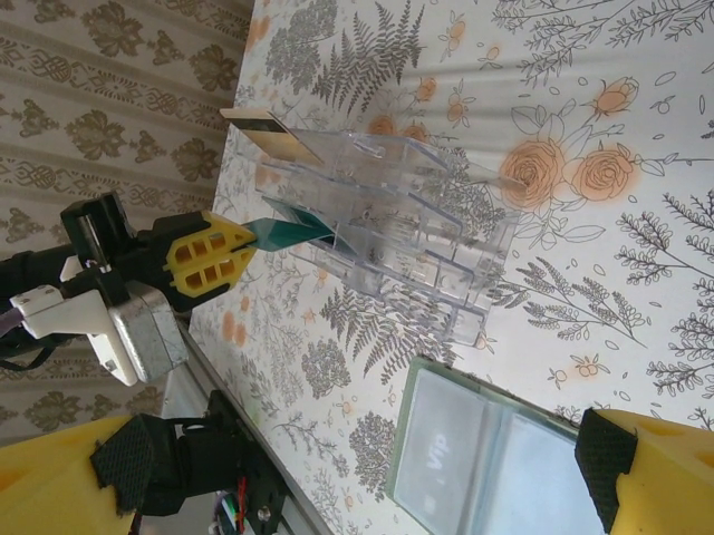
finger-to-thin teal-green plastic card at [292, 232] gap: 225 mm.
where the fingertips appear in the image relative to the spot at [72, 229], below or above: Below.
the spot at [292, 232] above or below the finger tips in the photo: Above.
